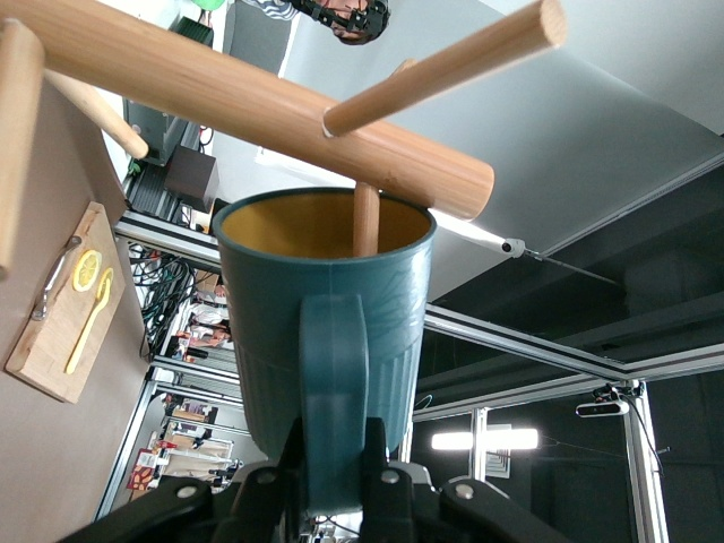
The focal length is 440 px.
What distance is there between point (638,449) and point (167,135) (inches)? Approximately 42.8 in.
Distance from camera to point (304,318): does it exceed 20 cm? No.
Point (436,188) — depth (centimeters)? Close to 15.9 cm.
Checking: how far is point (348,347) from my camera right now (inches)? That's 4.6 in.
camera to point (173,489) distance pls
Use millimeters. Looks like 109 mm.
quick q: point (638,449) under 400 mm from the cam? No.
